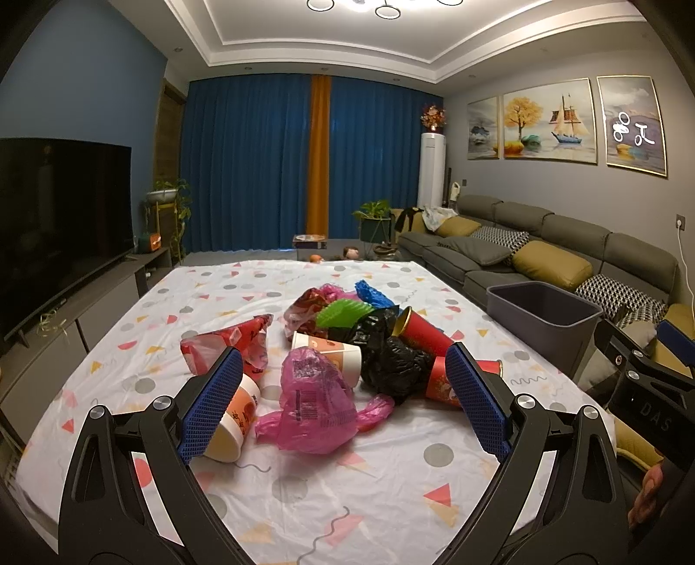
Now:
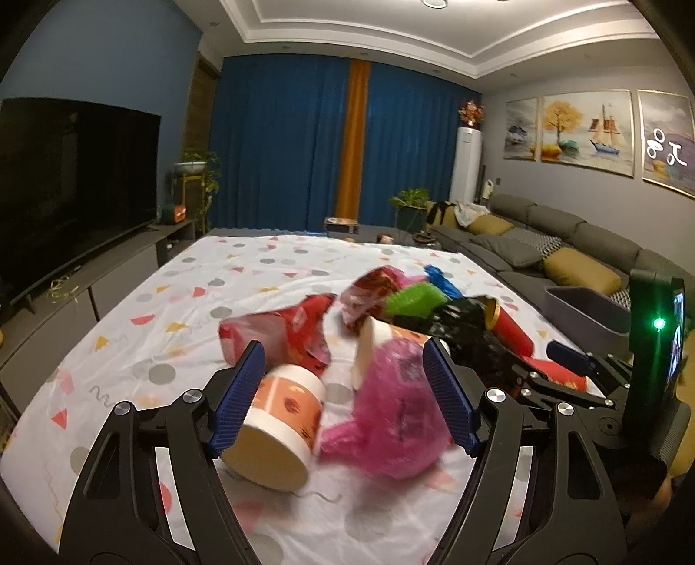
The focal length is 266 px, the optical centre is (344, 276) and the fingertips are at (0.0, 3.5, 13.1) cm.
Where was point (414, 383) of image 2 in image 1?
[305, 378]
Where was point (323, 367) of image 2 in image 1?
[261, 372]
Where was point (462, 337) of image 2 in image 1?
[372, 343]
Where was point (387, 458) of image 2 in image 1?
[291, 435]
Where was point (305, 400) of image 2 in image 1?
[239, 396]
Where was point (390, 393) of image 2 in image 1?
[289, 387]
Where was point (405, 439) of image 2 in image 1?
[302, 420]
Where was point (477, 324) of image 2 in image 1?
[382, 332]
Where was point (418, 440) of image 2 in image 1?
[313, 422]
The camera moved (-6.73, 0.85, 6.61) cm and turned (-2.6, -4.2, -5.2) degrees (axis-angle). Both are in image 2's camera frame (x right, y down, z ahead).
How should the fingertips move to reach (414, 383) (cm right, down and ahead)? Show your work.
Same point in image 1: (305, 378)
Lens distortion: too large to triangulate
Estimated depth ≈ 16.0 cm
Right of the camera ≈ 4.6 cm
Down from the camera ≈ 7.0 cm
From the fingertips = (right, down, depth) − fingertips = (4.6, 7.0, 16.0) − (0.0, 3.5, 13.1) = (4.6, 3.5, 2.9) cm
Between the fingers? no
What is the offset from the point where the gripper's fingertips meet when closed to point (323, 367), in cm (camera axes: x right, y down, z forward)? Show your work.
Same point in image 1: (261, 372)
Lens distortion: too large to triangulate
Estimated depth ≈ 22.6 cm
Right of the camera ≈ -1.8 cm
Down from the camera ≈ 8.1 cm
From the fingertips = (right, down, depth) − fingertips = (-1.8, 8.1, 22.6) − (0.0, 3.5, 13.1) = (-1.8, 4.6, 9.5) cm
Between the fingers? no
